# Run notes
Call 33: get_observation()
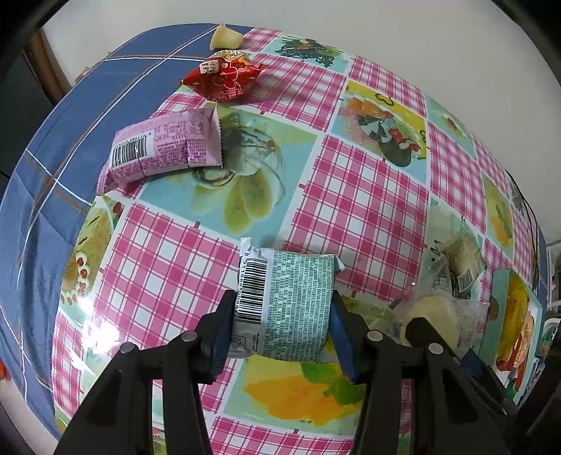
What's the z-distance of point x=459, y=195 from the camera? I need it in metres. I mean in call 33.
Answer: roughly 0.189 metres
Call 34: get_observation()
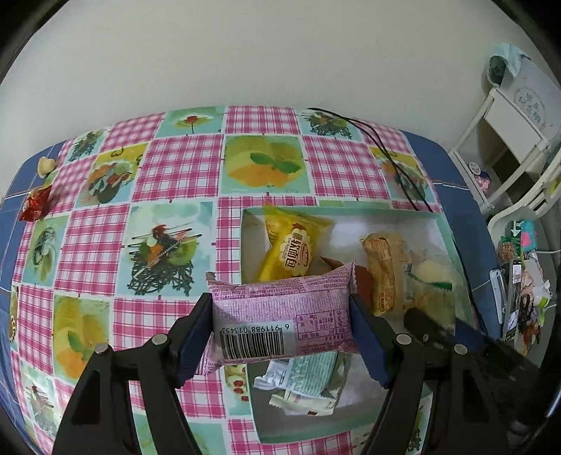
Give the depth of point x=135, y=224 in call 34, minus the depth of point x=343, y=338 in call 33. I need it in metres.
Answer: 0.140 metres
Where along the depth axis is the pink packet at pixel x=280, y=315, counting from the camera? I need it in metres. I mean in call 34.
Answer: roughly 0.099 metres
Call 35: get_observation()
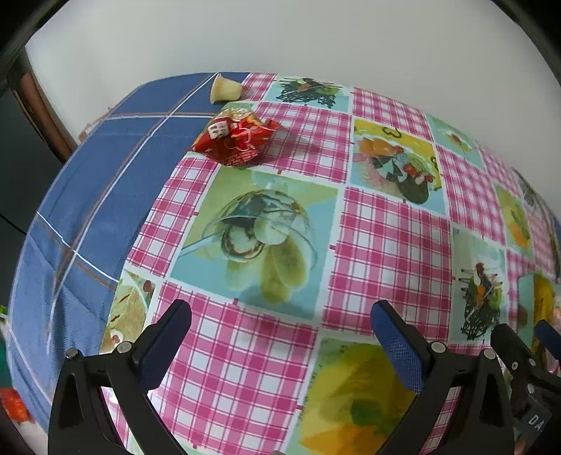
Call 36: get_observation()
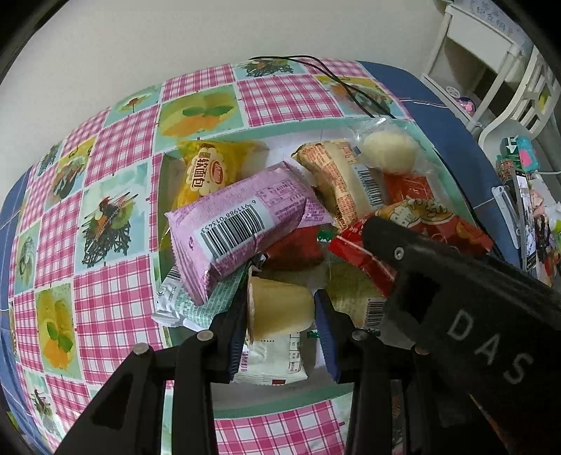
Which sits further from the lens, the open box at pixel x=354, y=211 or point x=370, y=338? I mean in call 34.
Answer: the open box at pixel x=354, y=211
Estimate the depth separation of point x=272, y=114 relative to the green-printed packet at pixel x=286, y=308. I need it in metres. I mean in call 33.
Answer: roughly 0.072 metres
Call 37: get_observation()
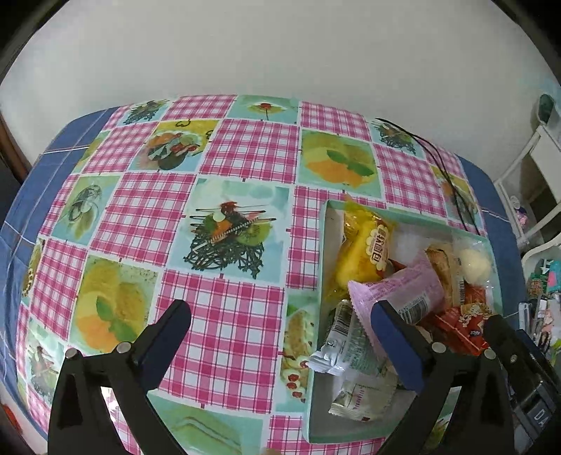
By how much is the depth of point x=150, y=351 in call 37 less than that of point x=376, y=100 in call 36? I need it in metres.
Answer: 0.196 metres
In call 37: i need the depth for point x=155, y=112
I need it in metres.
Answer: roughly 0.311 metres
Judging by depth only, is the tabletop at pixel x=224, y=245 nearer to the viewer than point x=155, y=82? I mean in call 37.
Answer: yes
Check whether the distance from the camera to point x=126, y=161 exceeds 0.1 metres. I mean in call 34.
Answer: yes
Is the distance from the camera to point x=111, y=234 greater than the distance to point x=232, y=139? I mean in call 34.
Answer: no
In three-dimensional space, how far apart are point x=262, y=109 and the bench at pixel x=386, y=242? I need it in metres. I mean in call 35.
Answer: roughly 0.216 metres
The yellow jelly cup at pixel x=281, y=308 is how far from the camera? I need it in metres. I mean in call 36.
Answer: roughly 0.105 metres
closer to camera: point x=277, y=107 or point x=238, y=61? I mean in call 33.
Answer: point x=238, y=61
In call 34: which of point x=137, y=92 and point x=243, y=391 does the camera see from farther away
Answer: point x=137, y=92
